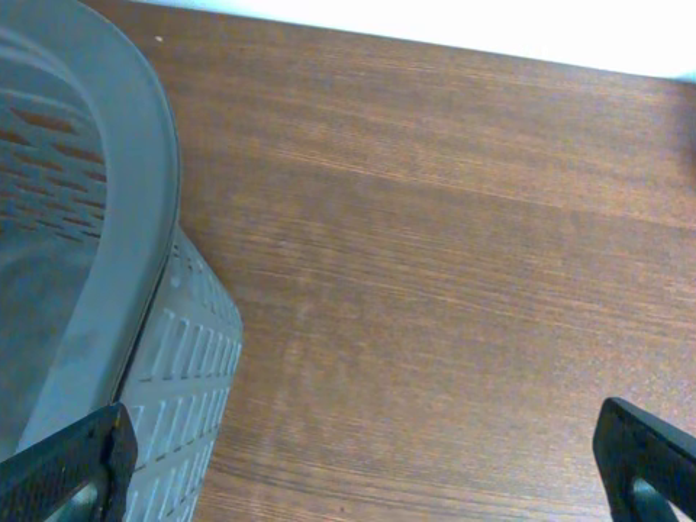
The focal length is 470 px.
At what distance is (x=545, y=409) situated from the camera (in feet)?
1.21

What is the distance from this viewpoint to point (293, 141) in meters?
0.44

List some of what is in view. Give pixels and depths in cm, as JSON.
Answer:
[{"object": "grey perforated plastic basket", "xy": [34, 290], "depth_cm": 39.2}]

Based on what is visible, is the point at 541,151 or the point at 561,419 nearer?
the point at 561,419

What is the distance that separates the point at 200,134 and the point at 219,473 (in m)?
0.30

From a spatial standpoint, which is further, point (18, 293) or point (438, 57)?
point (438, 57)

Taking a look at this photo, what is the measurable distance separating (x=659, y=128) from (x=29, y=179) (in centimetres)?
50.6

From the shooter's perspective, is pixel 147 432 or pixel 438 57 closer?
pixel 147 432

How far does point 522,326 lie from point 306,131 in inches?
10.28

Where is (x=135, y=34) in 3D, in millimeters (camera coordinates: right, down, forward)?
(-214, -230, 483)

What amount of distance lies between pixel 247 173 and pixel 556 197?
28.0 centimetres

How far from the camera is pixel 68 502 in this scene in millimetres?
83

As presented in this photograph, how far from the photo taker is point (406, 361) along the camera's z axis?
1.259 ft

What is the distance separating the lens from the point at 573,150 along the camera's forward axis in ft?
1.39

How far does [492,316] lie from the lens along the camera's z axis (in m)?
0.39

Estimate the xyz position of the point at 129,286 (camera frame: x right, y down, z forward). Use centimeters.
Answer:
(-5.7, 0.7, 12.6)

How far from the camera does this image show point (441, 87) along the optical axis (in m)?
0.45

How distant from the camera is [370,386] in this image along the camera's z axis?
380 mm
